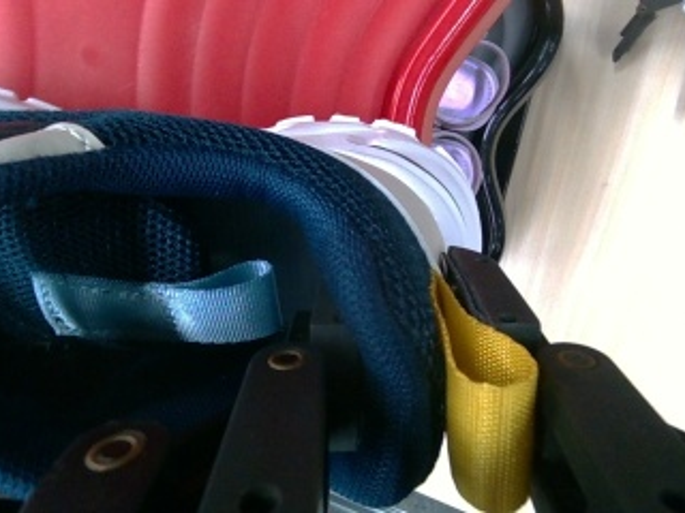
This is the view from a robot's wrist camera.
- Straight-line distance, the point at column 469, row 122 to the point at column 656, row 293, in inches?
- 10.1 in
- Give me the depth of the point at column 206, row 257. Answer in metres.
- 0.108 m
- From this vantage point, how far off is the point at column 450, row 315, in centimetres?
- 8.4 cm
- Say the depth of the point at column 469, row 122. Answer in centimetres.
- 34.7 cm
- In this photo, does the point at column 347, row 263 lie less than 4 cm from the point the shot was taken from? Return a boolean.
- false
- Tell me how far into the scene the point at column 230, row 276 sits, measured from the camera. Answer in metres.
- 0.103 m
